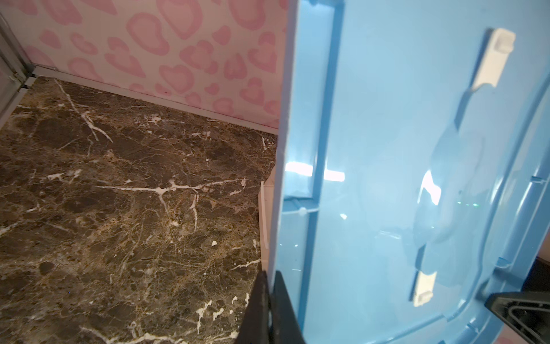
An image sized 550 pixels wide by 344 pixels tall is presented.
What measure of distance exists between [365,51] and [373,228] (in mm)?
90

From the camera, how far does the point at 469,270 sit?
0.166 metres

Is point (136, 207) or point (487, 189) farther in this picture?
point (136, 207)

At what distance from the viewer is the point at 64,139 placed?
0.354m

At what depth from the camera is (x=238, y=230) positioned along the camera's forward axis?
410 millimetres

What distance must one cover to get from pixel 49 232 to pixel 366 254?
439 mm

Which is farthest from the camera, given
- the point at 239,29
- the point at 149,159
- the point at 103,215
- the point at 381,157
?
the point at 149,159

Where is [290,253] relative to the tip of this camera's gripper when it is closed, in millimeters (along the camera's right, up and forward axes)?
(12, 12, 4)

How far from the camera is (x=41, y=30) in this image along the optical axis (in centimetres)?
34.8

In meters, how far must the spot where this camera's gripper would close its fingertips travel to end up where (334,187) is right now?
0.056

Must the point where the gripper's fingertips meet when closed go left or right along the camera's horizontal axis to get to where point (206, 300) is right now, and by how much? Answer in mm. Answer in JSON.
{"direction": "left", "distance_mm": 107}

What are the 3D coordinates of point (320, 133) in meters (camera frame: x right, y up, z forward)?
(0.024, 0.017, 0.089)

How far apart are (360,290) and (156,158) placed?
0.416 meters

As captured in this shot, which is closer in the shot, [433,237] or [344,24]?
[344,24]

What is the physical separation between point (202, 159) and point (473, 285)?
0.447m

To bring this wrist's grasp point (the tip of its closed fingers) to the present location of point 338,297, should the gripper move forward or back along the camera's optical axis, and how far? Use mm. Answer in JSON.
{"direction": "forward", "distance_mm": 30}

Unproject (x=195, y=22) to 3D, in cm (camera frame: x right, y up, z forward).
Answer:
(-13.1, 25.3, 35.0)

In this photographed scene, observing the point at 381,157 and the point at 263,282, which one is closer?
the point at 263,282

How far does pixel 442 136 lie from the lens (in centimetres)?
11.4

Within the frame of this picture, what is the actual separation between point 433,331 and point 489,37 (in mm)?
212

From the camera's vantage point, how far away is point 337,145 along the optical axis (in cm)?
9.4

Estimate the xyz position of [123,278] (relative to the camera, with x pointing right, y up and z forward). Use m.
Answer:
(-0.232, -0.160, 0.309)

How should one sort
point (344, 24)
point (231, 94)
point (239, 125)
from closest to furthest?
point (344, 24)
point (231, 94)
point (239, 125)

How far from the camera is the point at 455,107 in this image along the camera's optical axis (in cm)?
11.1

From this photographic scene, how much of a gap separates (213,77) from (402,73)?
0.429 metres

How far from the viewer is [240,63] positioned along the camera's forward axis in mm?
418

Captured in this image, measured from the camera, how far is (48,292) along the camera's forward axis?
0.272 meters
